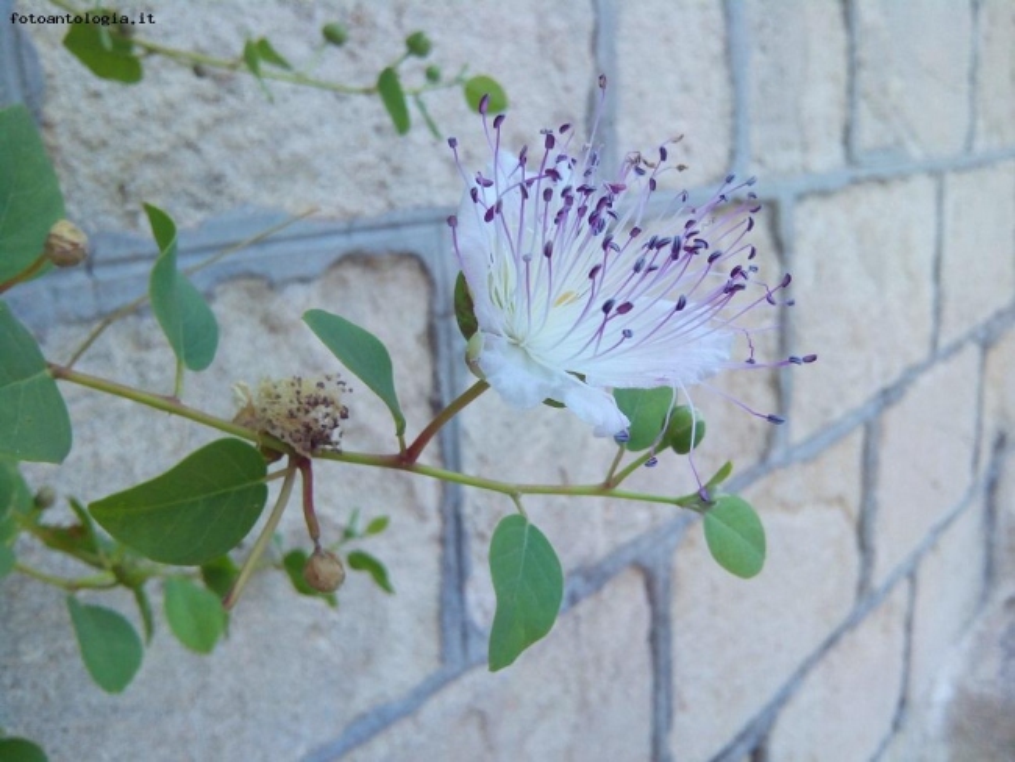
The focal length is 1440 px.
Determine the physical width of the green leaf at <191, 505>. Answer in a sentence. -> That'd be about 0.8 in.
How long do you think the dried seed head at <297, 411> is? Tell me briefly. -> About 0.9 in, I think.
